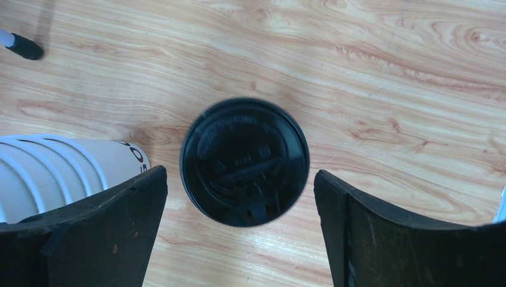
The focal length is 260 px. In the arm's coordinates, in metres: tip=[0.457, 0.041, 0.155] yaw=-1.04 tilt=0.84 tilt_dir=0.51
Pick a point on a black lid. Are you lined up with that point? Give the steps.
Black lid: at (244, 170)
Where the gripper would land, going straight down: (240, 169)
Offset right in the picture ≈ 0.003 m
Offset up in the picture ≈ -0.001 m
Picture right, in the arm's axes = (cos(yaw), sin(yaw)) = (cos(-1.04), sin(-1.04)) = (0.506, -0.862)
Picture up, in the arm's axes = (-sin(yaw), cos(yaw)) = (0.862, 0.506)
Move = offset right × picture right + offset up × picture up = 0.003 × (0.506, -0.862) + (-0.001) × (0.862, 0.506) = (0.001, -0.003) m
Target = tip + move = (0.457, 0.041) + (0.001, -0.003) = (0.458, 0.038) m
Distance to move = √(0.001² + (-0.003)²) = 0.003 m
Lined up (within 0.02 m)? 0.003 < 0.02, so yes
